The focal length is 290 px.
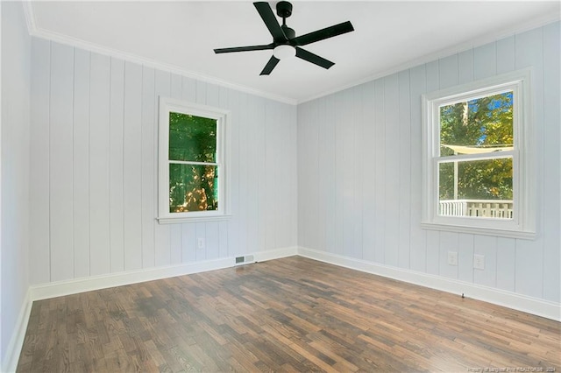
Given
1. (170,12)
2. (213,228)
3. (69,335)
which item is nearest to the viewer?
(69,335)

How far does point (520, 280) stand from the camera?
272cm

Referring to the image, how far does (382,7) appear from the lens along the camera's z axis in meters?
2.48

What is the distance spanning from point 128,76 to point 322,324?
3382 millimetres

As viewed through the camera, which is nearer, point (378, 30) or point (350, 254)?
point (378, 30)

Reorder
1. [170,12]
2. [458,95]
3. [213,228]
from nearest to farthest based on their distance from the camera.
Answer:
[170,12], [458,95], [213,228]

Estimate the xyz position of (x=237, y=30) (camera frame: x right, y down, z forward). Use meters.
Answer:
(-0.41, -1.53, 2.85)

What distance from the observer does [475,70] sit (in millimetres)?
3029

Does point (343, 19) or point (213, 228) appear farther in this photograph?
point (213, 228)

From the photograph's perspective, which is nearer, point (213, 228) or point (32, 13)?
point (32, 13)

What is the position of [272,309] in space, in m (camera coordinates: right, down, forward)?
(-0.08, 1.13, 2.68)

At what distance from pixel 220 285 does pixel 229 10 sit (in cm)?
282

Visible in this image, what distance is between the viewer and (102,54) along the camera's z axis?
128 inches

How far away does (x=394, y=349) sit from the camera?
200cm

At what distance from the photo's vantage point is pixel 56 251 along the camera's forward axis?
2.97 metres

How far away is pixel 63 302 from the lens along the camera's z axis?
2807 mm

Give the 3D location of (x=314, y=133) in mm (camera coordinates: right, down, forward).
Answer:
(560, -880, 4844)

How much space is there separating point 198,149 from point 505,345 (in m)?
3.77

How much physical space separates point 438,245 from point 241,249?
263cm

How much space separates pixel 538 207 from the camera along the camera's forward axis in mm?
2621

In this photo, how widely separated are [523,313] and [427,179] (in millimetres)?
1526

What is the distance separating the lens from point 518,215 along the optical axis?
2750 mm

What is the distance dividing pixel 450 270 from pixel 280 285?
188 cm
